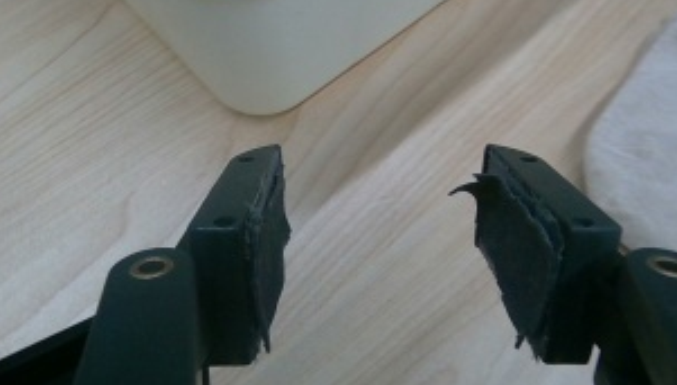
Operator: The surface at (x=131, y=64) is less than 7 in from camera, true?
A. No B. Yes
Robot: A
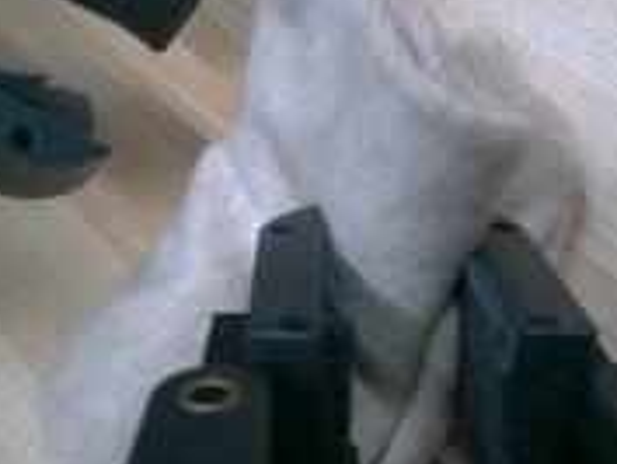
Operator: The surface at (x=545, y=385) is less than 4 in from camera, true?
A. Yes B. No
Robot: A
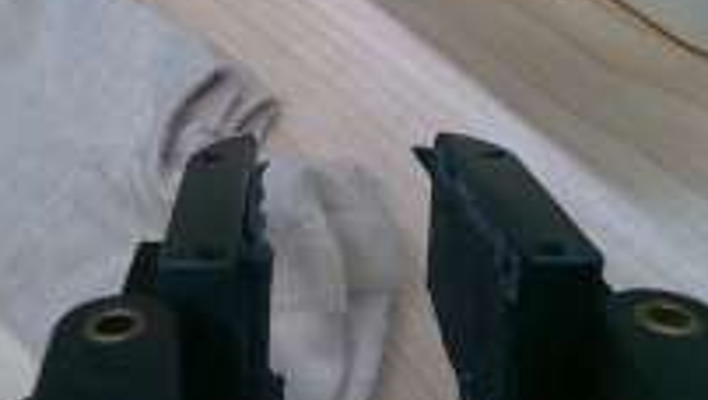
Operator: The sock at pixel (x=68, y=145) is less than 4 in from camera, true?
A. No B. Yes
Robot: A
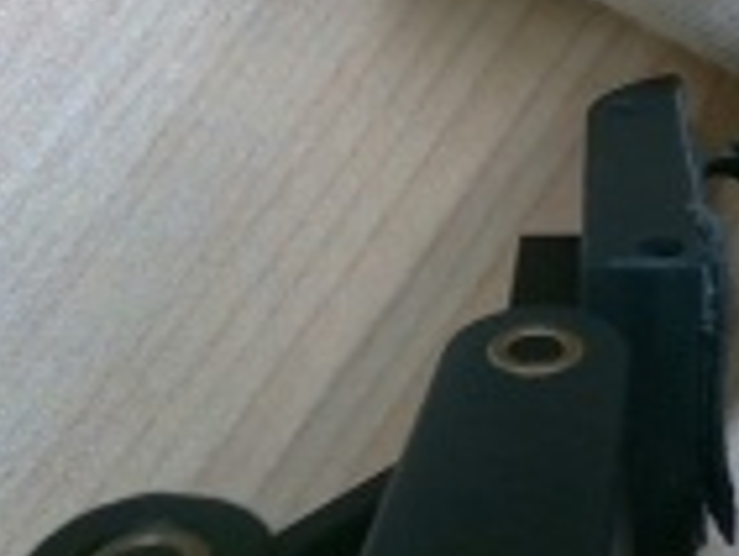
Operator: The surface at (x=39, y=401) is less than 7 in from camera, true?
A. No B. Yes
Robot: B
